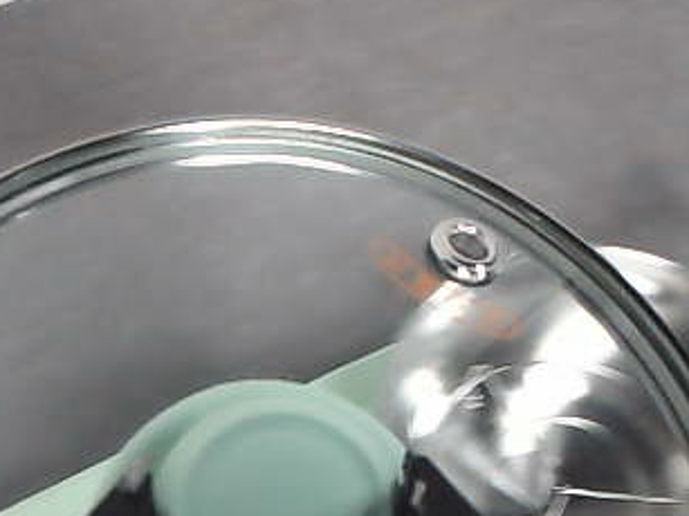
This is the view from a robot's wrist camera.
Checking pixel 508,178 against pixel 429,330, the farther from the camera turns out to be pixel 508,178.
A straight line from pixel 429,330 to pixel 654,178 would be 43.3 centimeters long.
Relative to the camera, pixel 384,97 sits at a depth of 59.1 centimeters.
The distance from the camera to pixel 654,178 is 58.3 centimeters.
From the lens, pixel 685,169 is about 58.7 centimeters away.
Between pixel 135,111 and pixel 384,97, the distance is 14.3 centimeters.
